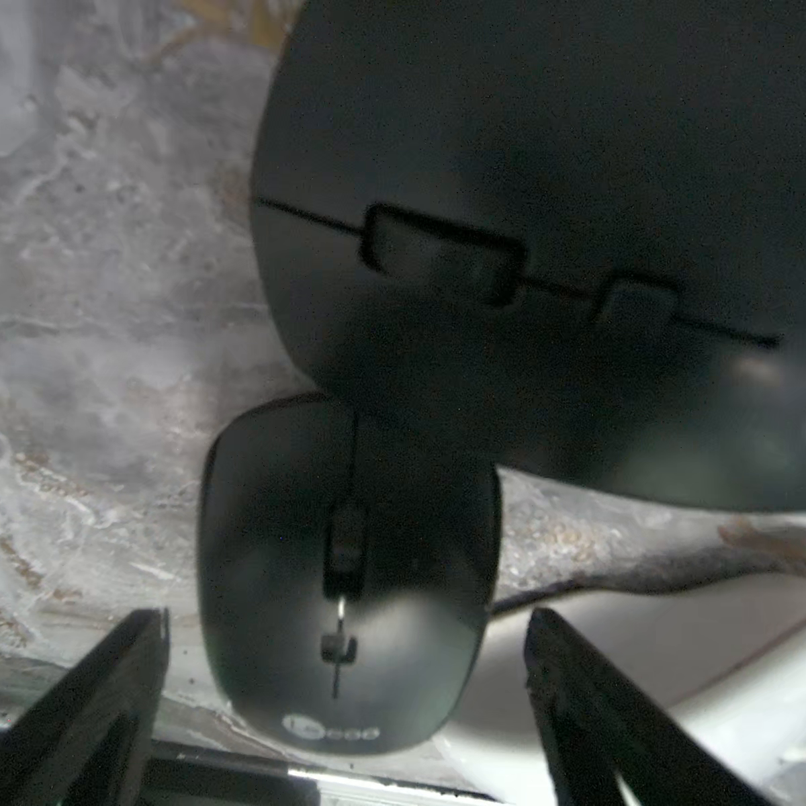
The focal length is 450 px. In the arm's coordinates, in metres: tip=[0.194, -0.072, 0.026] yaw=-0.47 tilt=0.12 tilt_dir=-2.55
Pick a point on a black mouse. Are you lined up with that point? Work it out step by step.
Black mouse: at (349, 579)
Going straight down, the gripper lands at: (347, 639)
Offset right in the image ≈ 0.001 m
Offset up in the image ≈ 0.026 m
Image right, in the arm's axes = (cos(yaw), sin(yaw)) = (cos(-0.47), sin(-0.47)) = (0.892, -0.453)
Image up, in the arm's axes = (-sin(yaw), cos(yaw)) = (0.453, 0.892)
Move = offset right · image right + offset up · image up = 0.001 · (0.892, -0.453) + 0.026 · (0.453, 0.892) = (0.013, 0.023) m
Goal = tip + move = (0.194, -0.072) + (0.013, 0.023) = (0.207, -0.049) m
Length of the move = √(0.013² + 0.023²) = 0.026 m
Lined up (within 0.02 m)? 0.026 ≥ 0.02, so no
